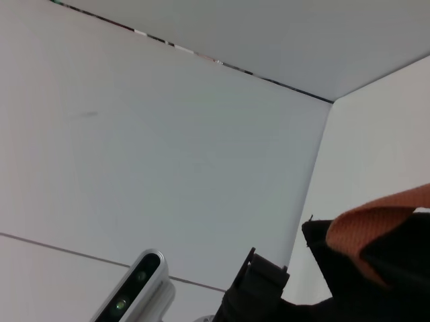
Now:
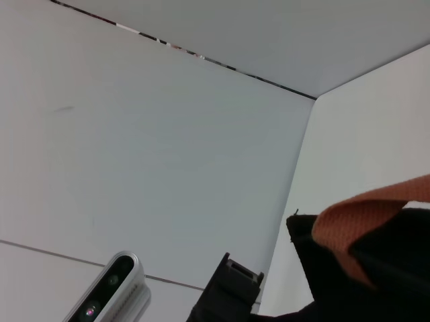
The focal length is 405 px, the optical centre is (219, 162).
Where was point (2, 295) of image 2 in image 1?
[30, 294]
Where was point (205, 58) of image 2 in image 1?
[223, 63]
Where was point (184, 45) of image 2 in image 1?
[201, 50]
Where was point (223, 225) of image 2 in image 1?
[241, 227]
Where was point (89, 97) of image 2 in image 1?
[111, 104]
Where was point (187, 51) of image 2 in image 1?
[205, 56]
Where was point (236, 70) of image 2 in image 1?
[253, 74]
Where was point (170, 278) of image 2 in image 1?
[190, 278]
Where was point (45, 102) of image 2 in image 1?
[70, 109]
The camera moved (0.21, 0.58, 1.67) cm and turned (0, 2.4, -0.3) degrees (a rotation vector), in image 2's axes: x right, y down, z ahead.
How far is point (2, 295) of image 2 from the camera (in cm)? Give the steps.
Match in image 1: (30, 294)
Lens distortion: small
Corrected for the turn = (30, 294) rotated by (0, -2.4, 0.3) degrees = (8, 296)
Parallax in x = 8 - 2 = 6 px, too small to triangulate
Depth: about 64.1 cm
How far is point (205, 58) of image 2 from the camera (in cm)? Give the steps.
Match in image 1: (223, 63)
Lens distortion: small
Corrected for the turn = (223, 63) rotated by (0, -2.4, 0.3) degrees = (207, 63)
Parallax in y = 63 - 58 = 5 px, too small to triangulate
Depth: about 73.1 cm
